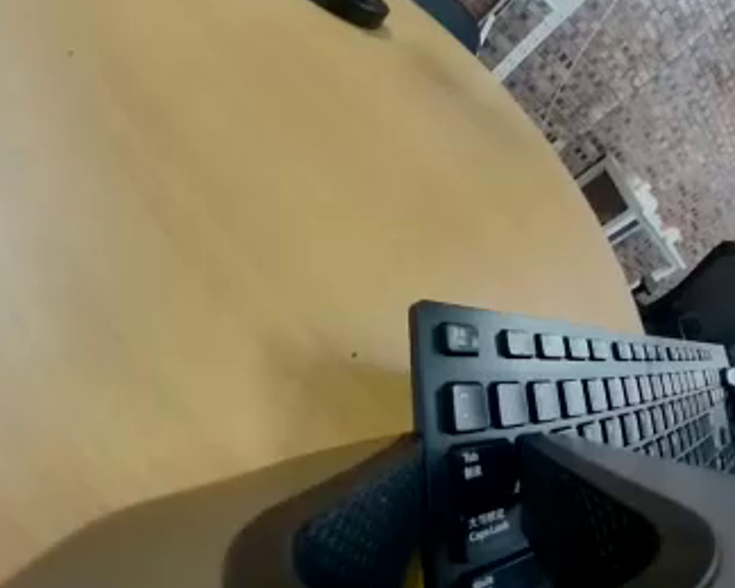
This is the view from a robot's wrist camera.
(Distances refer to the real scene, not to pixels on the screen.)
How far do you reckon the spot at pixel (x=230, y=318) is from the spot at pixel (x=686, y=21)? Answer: 241.1 centimetres
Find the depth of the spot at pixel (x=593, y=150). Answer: 177.9 centimetres
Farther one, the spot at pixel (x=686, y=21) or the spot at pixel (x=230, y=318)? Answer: the spot at pixel (x=686, y=21)
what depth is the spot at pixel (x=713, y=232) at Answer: 206.4 centimetres
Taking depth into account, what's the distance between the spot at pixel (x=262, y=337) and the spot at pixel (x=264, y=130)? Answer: 10.8 centimetres
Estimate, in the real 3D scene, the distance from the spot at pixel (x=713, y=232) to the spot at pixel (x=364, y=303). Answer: 364.5 centimetres
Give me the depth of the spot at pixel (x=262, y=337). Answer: 11.6 centimetres
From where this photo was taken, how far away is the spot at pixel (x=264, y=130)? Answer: 16.2 centimetres
